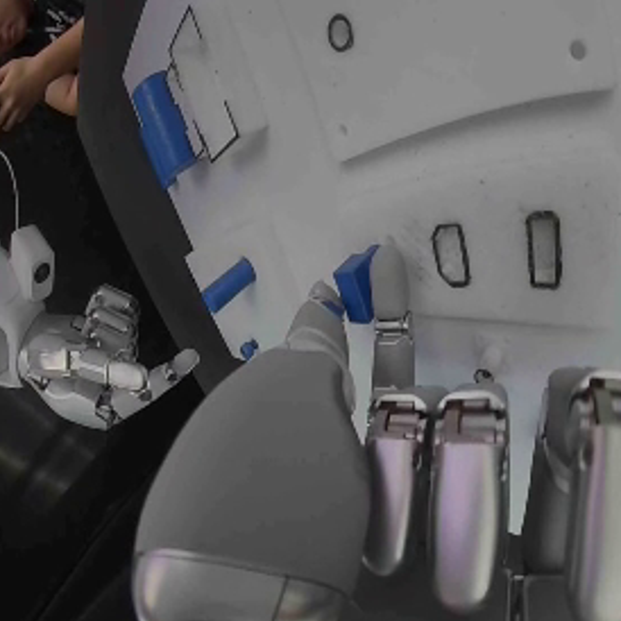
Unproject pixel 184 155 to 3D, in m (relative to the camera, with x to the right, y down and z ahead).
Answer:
(-0.094, -0.093, 0.213)

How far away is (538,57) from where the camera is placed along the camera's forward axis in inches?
2.64

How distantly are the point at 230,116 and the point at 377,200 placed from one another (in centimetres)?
8.9

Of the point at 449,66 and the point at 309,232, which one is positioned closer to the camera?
the point at 449,66

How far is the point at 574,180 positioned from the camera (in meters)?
0.074

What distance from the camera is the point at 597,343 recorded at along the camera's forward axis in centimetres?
9.3

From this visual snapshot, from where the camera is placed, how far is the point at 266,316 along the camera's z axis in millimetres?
244

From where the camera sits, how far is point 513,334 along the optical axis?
123 mm

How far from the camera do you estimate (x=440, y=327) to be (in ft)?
0.501

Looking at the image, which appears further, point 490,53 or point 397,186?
point 397,186

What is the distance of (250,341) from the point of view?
0.282 meters

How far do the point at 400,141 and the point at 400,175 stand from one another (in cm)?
1.3

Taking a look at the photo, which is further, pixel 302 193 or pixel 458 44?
pixel 302 193

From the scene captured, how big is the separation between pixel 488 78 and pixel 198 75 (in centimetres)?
15.8

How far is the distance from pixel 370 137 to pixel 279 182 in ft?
0.252

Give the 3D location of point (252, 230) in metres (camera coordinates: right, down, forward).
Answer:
(-0.040, -0.044, 0.208)

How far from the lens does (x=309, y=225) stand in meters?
0.186

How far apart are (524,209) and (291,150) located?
123 mm

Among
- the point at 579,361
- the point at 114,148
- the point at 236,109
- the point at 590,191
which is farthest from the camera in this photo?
the point at 114,148

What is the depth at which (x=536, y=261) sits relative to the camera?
3.76 inches

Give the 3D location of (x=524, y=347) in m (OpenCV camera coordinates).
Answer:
(0.100, 0.012, 0.121)

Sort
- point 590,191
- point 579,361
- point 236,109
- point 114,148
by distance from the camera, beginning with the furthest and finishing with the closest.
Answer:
1. point 114,148
2. point 236,109
3. point 579,361
4. point 590,191
